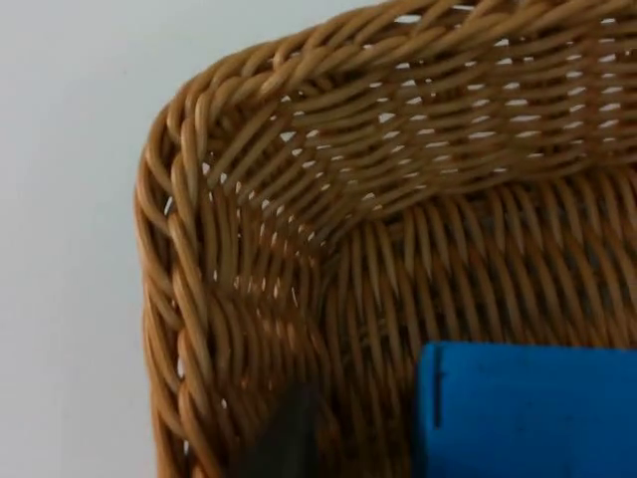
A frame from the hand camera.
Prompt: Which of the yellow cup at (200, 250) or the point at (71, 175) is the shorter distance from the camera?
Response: Yellow cup not visible.

